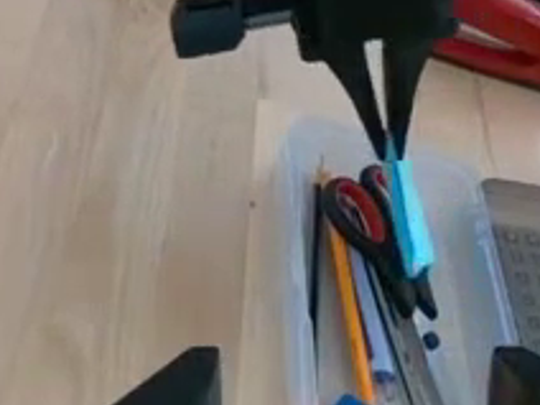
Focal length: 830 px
Between pixel (350, 154) and pixel (312, 39), the one lying at greater depth is pixel (350, 154).
Of pixel (322, 304) and pixel (350, 59), the shallower in depth is pixel (350, 59).
From the viewpoint of this photo, pixel (29, 128) is 17.3 inches away.
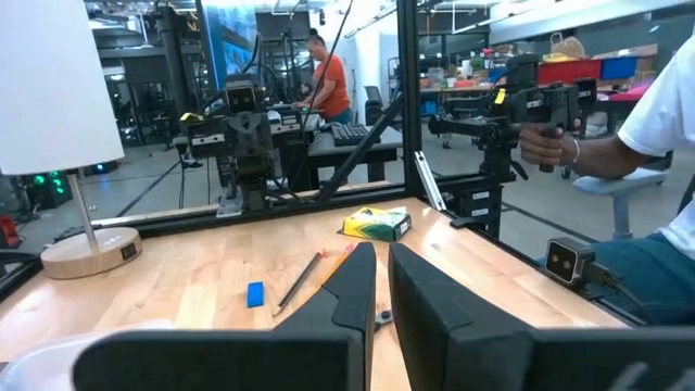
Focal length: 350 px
Between pixel (318, 219) and pixel (555, 307), the one lying at greater depth is pixel (318, 219).
Of pixel (642, 71) and pixel (137, 70), the shallower in depth is pixel (642, 71).
From the viewpoint of this photo, pixel (485, 53) is 181.7 inches away.
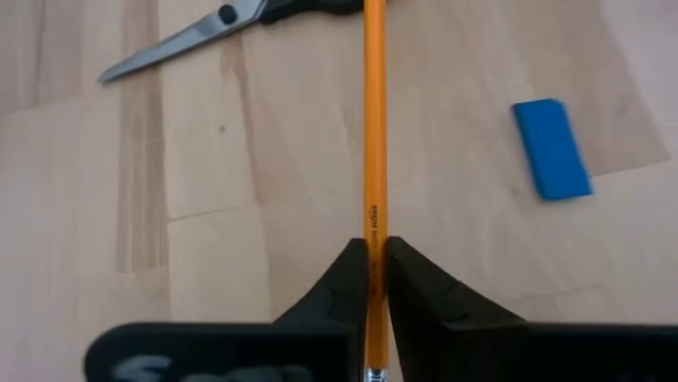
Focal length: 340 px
Between pixel (106, 111) and pixel (95, 361), the one lying at greater depth is pixel (106, 111).
From the viewpoint of this photo, pixel (412, 169) is 6.4 inches away.
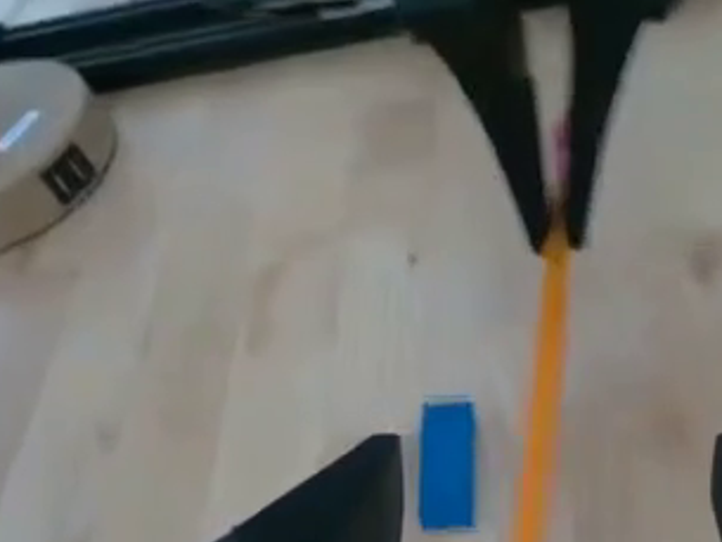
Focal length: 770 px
Between pixel (330, 249) and pixel (413, 334), the one lying at greater depth is pixel (330, 249).
From the viewpoint of this photo, pixel (102, 488) is 12.9 inches away.
